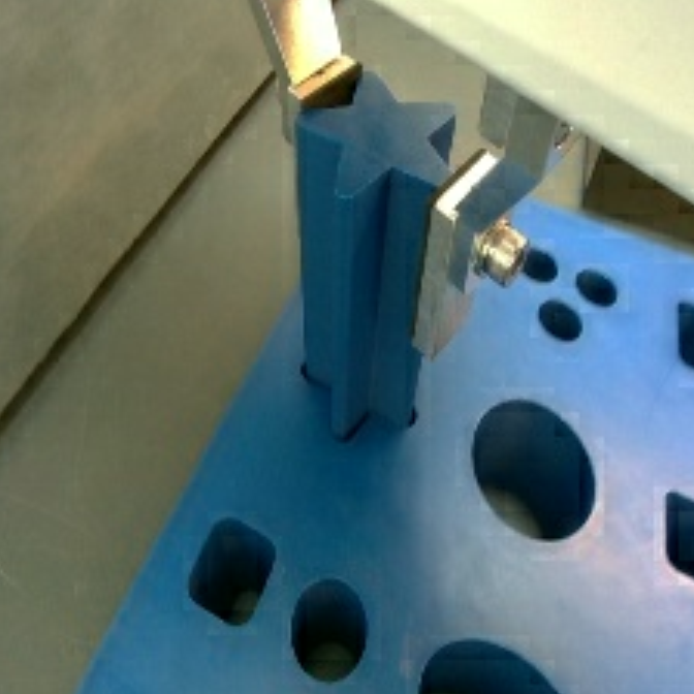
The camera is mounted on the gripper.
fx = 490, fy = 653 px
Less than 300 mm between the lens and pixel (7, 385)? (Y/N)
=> Y
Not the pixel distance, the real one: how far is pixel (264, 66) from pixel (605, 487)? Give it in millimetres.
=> 346
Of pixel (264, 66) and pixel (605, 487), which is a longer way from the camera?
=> pixel (264, 66)
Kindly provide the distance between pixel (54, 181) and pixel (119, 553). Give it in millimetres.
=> 160
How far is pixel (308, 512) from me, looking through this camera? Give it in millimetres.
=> 162
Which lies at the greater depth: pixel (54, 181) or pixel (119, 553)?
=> pixel (54, 181)
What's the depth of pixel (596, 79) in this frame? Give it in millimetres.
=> 69
